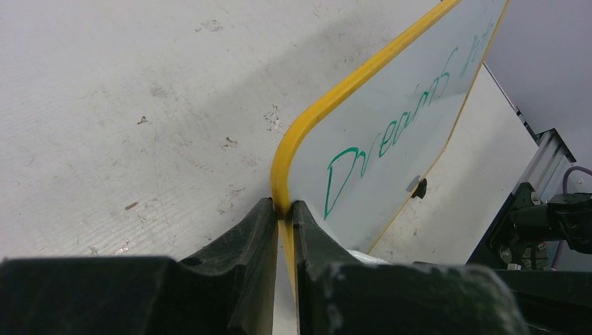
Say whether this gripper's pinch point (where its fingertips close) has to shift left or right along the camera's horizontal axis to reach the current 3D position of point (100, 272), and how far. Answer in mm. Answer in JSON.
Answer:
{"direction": "left", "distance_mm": 16}

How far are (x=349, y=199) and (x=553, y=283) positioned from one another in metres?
0.149

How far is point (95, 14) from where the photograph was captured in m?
0.329

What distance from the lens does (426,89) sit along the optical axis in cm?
23.3

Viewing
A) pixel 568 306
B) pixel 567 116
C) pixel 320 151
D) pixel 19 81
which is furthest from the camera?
pixel 567 116

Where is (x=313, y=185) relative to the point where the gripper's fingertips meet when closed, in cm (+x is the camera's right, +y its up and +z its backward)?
(1.5, 0.9, -0.4)

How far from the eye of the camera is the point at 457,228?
485 mm

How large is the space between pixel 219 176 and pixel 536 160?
67.5cm

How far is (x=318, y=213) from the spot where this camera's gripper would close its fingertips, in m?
0.034

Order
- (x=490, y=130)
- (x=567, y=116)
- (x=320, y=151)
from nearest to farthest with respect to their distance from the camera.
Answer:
(x=320, y=151)
(x=490, y=130)
(x=567, y=116)

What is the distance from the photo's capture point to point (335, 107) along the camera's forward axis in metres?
0.134

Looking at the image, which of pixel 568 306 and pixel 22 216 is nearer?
pixel 568 306

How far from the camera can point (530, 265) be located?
531 millimetres

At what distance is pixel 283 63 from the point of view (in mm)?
420

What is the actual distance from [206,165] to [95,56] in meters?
0.163

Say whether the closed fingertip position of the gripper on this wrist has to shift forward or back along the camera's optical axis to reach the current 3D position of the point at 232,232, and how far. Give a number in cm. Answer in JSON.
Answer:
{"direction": "back", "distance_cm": 5.1}

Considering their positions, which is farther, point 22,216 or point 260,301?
point 22,216

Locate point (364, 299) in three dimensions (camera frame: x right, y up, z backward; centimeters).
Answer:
(0.7, -1.3, -3.1)

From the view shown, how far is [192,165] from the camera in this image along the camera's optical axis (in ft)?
1.088

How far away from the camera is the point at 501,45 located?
2.247 feet

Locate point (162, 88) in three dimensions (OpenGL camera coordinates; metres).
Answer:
(-0.149, 0.093, -0.339)

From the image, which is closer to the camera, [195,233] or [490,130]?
[195,233]

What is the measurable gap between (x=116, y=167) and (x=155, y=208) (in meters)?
0.056

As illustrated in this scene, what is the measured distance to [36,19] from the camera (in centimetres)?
30.3

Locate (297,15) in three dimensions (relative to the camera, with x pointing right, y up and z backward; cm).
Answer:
(0.5, 23.7, -45.5)

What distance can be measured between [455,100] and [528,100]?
0.522m

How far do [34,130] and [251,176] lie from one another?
0.698 ft
